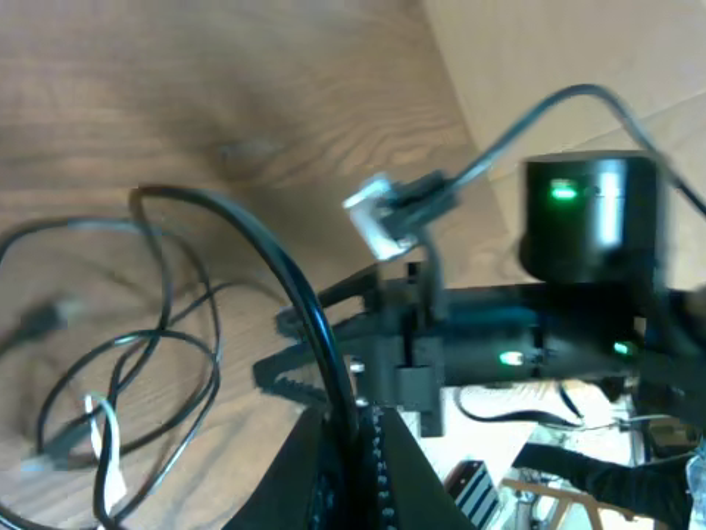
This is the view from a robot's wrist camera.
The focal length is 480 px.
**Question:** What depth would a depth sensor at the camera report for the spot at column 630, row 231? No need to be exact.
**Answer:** Close to 22 centimeters.

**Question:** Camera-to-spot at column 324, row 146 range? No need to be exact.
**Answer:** Looks like 56 centimeters.

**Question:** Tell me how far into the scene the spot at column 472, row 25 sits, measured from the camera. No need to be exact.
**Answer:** Roughly 82 centimeters from the viewpoint.

